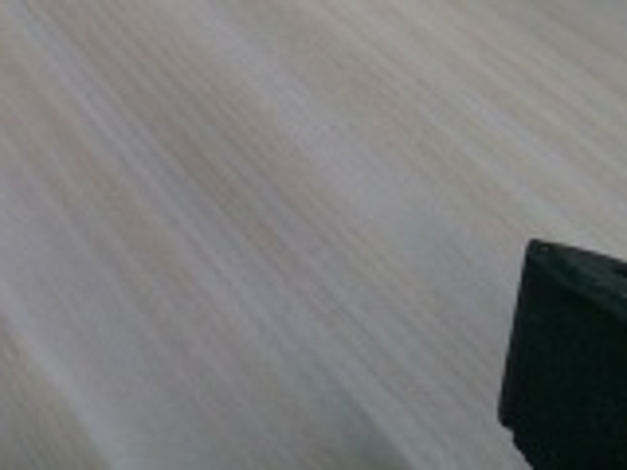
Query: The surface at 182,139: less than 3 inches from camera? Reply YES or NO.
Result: NO.
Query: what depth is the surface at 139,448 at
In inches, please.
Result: 4.7
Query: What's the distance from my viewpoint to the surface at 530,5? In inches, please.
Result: 6.9
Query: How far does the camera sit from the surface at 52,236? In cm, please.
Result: 13.2
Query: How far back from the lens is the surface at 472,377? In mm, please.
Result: 134
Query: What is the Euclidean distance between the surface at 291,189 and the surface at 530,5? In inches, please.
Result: 2.5
